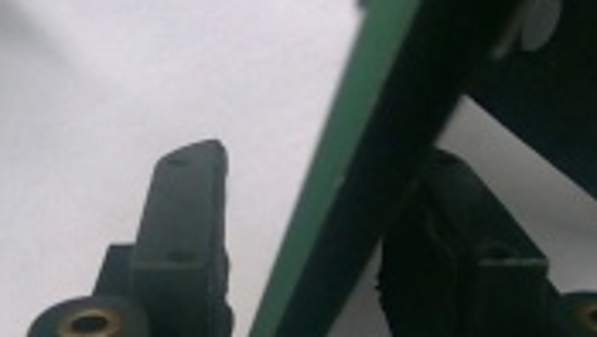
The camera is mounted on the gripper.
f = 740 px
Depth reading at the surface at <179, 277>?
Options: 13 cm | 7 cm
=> 7 cm
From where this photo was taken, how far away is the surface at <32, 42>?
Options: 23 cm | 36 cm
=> 23 cm
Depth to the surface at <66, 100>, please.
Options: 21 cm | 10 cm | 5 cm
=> 21 cm
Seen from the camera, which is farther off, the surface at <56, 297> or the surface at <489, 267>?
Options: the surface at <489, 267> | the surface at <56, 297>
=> the surface at <56, 297>
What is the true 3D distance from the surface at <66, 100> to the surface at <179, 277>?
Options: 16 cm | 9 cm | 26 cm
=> 16 cm
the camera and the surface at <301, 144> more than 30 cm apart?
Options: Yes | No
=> No
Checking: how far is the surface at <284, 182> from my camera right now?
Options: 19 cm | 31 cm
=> 19 cm
